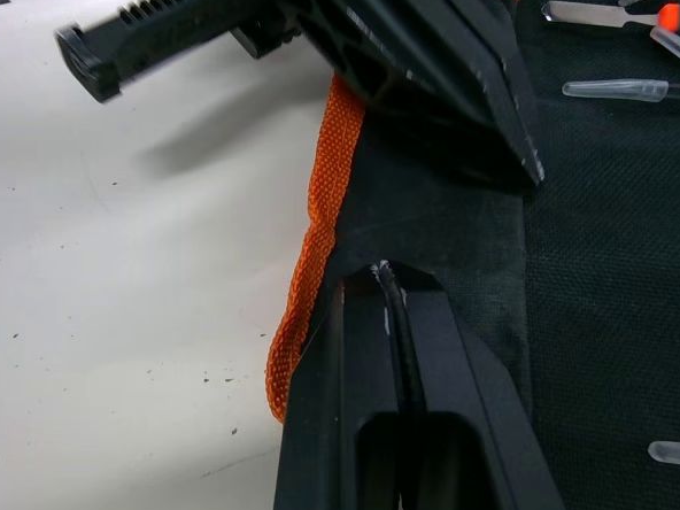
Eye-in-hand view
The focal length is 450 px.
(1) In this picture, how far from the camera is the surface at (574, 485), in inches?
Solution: around 3.2 in
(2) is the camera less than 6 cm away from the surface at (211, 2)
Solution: no
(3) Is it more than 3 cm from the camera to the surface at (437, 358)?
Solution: yes
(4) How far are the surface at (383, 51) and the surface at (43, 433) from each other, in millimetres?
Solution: around 111 mm
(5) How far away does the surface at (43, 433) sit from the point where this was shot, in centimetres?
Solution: around 10.0 cm
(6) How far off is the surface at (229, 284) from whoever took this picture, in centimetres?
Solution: around 11.2 cm
